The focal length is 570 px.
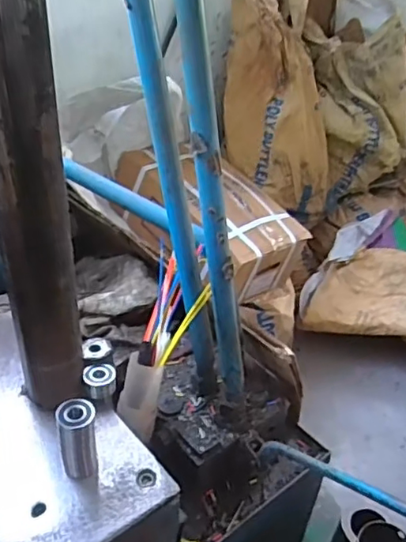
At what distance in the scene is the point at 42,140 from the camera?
0.453 m

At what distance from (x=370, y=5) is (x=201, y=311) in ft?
3.470

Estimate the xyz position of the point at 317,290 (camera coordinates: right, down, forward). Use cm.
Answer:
(27.5, 4.7, 137.1)

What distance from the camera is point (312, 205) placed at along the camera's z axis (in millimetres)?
1378

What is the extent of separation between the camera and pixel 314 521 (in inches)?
39.91

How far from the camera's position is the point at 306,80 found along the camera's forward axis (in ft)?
4.201

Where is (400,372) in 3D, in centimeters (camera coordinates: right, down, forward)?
(46.3, 23.8, 131.7)

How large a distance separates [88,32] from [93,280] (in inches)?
20.36

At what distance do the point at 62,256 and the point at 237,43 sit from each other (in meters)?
0.915

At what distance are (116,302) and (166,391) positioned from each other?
0.519 ft

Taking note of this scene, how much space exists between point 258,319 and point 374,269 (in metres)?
0.393

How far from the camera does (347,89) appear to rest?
1420 mm

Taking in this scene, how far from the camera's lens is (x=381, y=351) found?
136.0cm

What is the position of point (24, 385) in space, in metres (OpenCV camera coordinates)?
(-0.200, 0.129, 0.636)

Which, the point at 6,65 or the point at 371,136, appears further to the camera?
the point at 371,136

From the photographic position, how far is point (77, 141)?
1195mm

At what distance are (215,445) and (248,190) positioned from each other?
657mm

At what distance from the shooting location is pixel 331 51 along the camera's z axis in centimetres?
133.1

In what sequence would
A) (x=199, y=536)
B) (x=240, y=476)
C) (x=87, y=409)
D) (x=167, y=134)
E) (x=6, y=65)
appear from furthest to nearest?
1. (x=240, y=476)
2. (x=199, y=536)
3. (x=167, y=134)
4. (x=87, y=409)
5. (x=6, y=65)

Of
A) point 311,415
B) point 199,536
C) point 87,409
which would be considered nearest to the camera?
point 87,409

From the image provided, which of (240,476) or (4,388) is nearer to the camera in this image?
(4,388)

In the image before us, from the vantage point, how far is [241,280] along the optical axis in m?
1.071

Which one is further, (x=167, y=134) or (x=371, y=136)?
(x=371, y=136)
